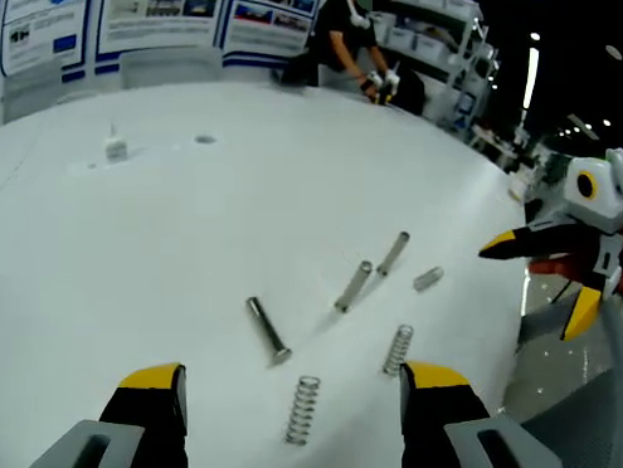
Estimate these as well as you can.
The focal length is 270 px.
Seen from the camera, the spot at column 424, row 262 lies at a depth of 34 cm.
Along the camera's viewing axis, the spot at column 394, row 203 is 45 cm out.
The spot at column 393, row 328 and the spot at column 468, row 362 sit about 10 cm from each other.
